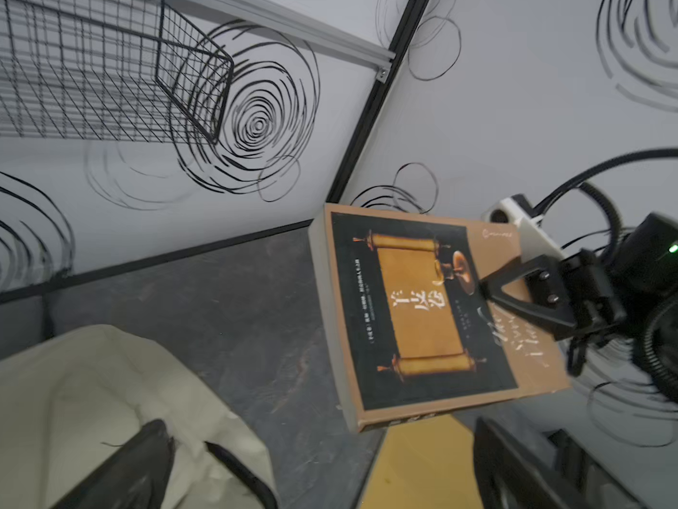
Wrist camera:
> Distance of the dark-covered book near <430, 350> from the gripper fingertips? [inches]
Around 6.3 in
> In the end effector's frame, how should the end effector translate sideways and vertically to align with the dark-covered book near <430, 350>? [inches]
Right 3.1 in, down 3.2 in
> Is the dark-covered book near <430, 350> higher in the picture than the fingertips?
Yes
